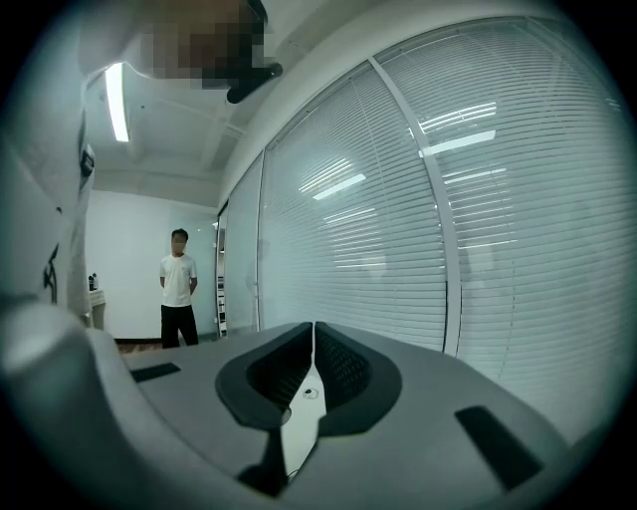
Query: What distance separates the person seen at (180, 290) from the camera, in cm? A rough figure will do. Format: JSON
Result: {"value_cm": 170}
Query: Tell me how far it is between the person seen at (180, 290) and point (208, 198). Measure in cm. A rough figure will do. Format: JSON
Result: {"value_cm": 193}
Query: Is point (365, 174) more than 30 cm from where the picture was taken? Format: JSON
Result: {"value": true}
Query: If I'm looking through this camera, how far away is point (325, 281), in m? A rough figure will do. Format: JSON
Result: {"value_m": 0.62}
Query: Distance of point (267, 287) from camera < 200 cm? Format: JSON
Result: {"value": true}
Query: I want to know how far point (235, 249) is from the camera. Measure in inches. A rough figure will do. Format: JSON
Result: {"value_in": 59}
